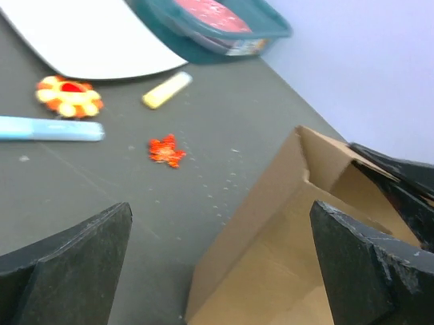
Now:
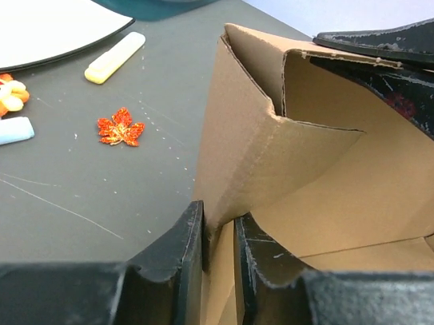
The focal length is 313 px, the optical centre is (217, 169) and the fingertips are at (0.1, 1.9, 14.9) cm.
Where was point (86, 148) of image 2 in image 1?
[138, 160]
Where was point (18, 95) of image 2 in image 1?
[96, 103]
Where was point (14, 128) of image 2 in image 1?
[89, 130]
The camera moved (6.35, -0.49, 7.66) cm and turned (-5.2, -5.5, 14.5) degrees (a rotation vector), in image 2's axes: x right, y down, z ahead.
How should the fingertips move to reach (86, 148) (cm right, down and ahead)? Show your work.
Match in image 1: (138, 160)
Lens distortion: small
Corrected for the turn = (138, 160) rotated by (5.2, 5.5, -14.5) degrees = (165, 148)
Disparity in x = 165 - 86 = 79 px
Pixels from centre = 165 - 217 = -52 px
Depth = (focal length * move right - pixels from centre * move ahead) / disparity = (313 * 6.35 - (-52) * 7.66) / 79 = (1987.55 - (-398.32)) / 79 = 2385.87 / 79 = 30.2 cm
Right of the camera = (x - centre x) * depth / focal length = (86 - 217) * 30.2 / 313 = -12.6 cm
Down from the camera = (y - centre y) * depth / focal length = (148 - 169) * 30.2 / 313 = -2.0 cm
From the fingertips = (right, down, depth) - fingertips = (-12.6, -2.0, 30.2) - (0.1, 1.9, 14.9) = (-12.7, -3.9, 15.3) cm
Between the fingers? no
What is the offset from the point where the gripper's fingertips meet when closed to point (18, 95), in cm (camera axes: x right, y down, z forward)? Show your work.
Match in image 1: (96, 103)
Lens distortion: small
Corrected for the turn = (96, 103) rotated by (5.2, 5.5, -14.5) degrees = (111, 104)
Disparity in x = 111 - 18 = 93 px
Pixels from centre = 111 - 217 = -106 px
Depth = (focal length * move right - pixels from centre * move ahead) / disparity = (313 * 6.35 - (-106) * 7.66) / 93 = (1987.55 - (-811.96)) / 93 = 2799.51 / 93 = 30.1 cm
Right of the camera ~ -19.4 cm
Down from the camera ~ -7.3 cm
From the fingertips = (right, down, depth) - fingertips = (-19.4, -7.3, 30.1) - (0.1, 1.9, 14.9) = (-19.5, -9.2, 15.2) cm
Between the fingers? no
